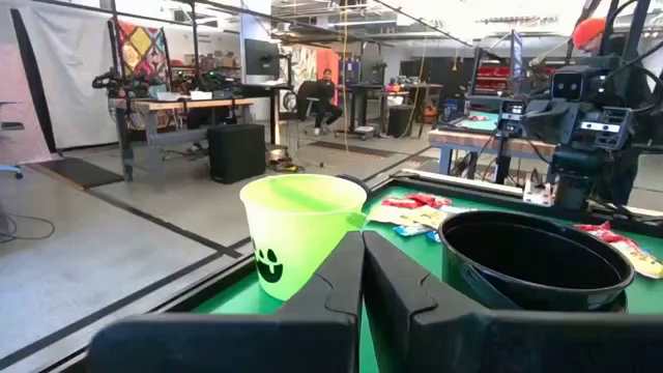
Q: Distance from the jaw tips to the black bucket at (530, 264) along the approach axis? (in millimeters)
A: 189
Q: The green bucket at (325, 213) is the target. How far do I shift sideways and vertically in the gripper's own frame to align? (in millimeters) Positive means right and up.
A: (-19, -79)
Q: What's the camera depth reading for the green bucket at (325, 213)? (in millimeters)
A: 328
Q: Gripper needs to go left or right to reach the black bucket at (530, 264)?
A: right
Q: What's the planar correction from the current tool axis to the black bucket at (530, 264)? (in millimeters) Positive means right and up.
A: (185, -128)
